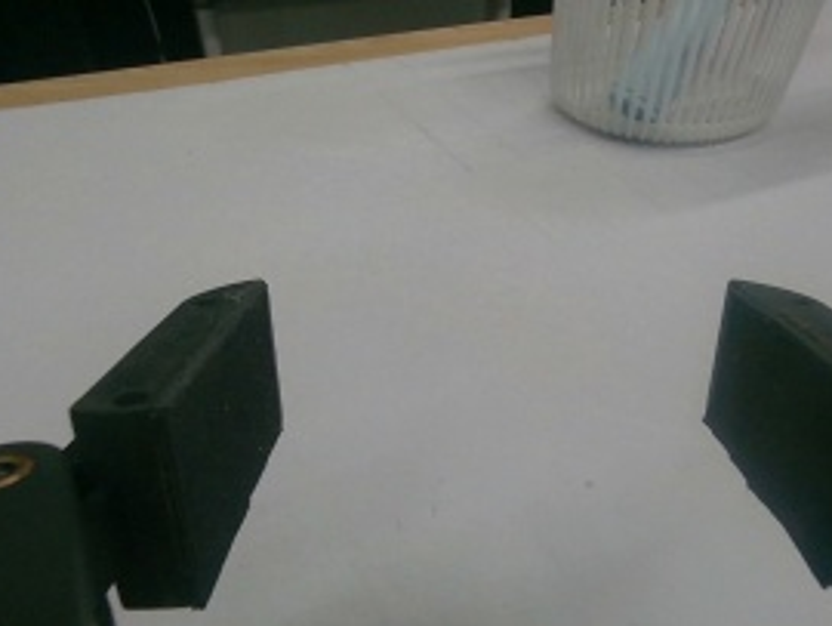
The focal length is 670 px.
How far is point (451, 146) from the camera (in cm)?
32.5
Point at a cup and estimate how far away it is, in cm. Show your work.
Location: (670, 69)
Opposite edges: (553, 72), (793, 72)
Size in the image = 793 - 553 = 240 px
Actual size ≈ 11.9 cm
Depth = focal length × actual size / size in the image = 670 × 11.9 / 240 = 33.2 cm
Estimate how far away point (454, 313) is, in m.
0.230
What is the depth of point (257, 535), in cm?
16.1
